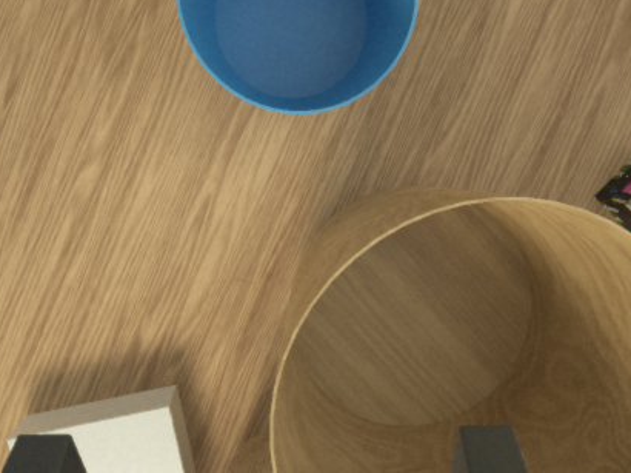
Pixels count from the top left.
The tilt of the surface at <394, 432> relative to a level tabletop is 84°.
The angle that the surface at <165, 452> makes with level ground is 0°.
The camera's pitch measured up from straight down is 11°.
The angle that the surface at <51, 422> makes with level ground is 89°.
